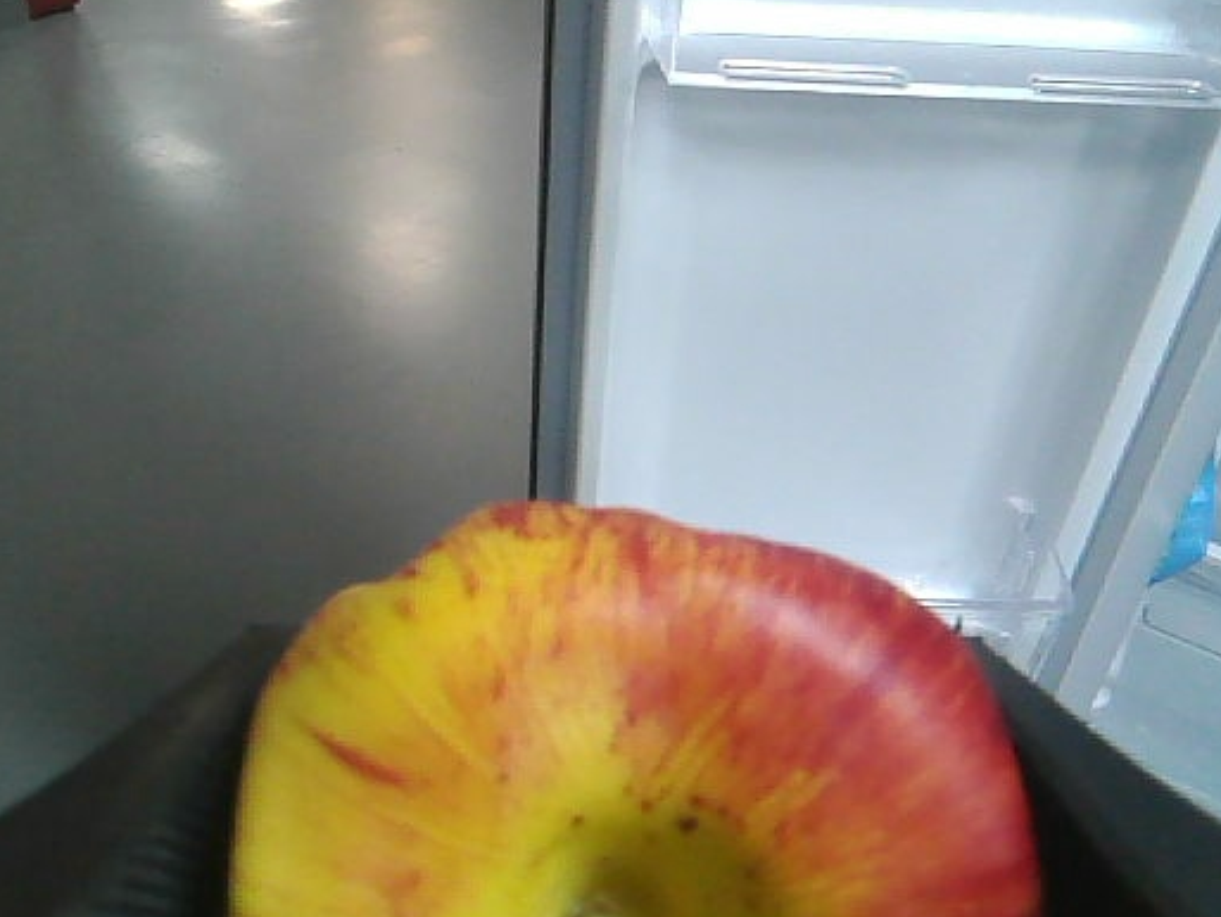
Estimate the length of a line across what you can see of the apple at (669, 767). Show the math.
Actual size ≈ 5.7 cm
Endpoints: (245, 767), (1015, 767)
Size in pixels = 1015 − 245 = 770 px
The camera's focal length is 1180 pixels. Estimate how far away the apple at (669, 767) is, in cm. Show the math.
Depth = focal length × actual size / size in pixels = 1180 × 5.7 / 770 = 8.7 cm
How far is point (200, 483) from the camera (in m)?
1.940
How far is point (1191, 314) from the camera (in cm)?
66.6
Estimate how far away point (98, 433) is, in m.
2.040
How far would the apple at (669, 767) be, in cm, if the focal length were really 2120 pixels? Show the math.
Depth = focal length × actual size / size in pixels = 2120 × 5.7 / 770 = 15.7 cm
